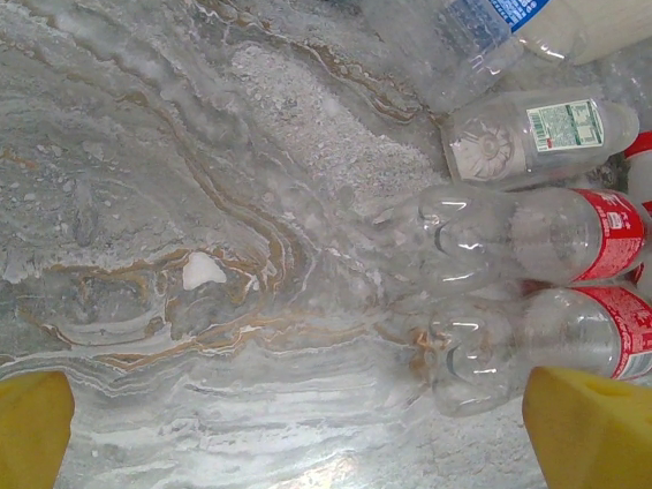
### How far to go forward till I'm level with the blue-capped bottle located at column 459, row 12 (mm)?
Around 246 millimeters.

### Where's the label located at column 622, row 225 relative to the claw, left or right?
Right.

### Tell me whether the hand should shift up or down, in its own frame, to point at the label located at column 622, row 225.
Down.

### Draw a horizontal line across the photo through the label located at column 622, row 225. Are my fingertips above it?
No.

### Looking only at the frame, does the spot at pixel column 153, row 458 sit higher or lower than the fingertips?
Lower.

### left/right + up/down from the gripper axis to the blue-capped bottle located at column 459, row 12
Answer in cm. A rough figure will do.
Right by 10 centimeters and up by 7 centimeters.

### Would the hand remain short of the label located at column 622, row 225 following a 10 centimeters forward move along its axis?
Yes.

